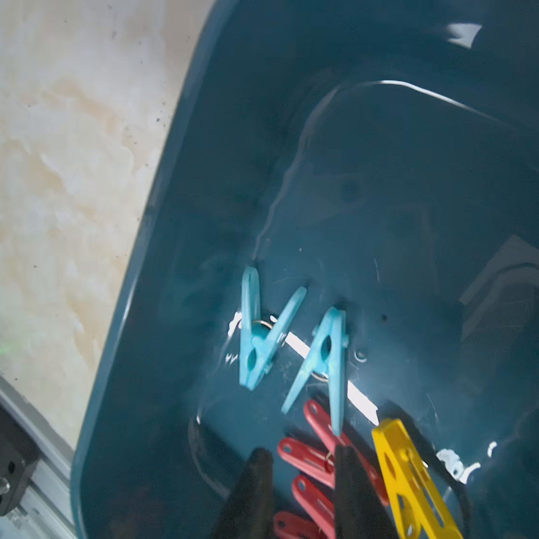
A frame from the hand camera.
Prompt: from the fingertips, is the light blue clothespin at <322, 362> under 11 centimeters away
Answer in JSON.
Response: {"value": true}

